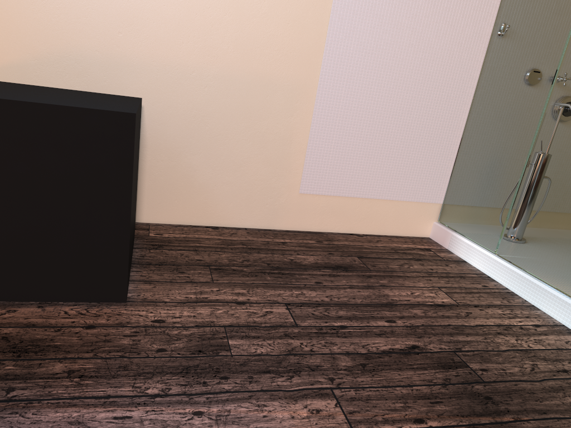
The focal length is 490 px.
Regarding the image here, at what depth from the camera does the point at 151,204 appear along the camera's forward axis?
302 cm

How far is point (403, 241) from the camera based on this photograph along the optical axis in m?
3.42

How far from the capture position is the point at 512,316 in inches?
95.8

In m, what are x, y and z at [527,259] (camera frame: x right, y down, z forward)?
(1.32, 0.14, 2.70)

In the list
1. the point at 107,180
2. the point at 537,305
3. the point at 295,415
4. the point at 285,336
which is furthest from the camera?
the point at 537,305

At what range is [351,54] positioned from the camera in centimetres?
299

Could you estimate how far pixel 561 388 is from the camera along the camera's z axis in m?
1.86

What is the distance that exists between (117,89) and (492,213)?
2.30 m

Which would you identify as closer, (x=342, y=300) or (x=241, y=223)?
(x=342, y=300)

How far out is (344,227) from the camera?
11.2ft

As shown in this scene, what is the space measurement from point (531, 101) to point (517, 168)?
37 centimetres

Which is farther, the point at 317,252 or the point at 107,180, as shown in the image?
the point at 317,252

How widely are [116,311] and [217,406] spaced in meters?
0.69

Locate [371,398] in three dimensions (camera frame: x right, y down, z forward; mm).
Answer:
(285, 548, 1647)

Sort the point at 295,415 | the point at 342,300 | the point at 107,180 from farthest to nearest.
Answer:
the point at 342,300 → the point at 107,180 → the point at 295,415

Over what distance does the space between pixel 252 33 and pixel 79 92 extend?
41.1 inches

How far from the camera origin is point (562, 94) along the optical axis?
2550 mm

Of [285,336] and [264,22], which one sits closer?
[285,336]

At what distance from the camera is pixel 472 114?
128 inches

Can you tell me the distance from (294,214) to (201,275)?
104cm

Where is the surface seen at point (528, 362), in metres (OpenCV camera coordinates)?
(0.99, 0.53, 2.01)

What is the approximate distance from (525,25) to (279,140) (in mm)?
1572

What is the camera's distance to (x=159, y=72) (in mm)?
2769
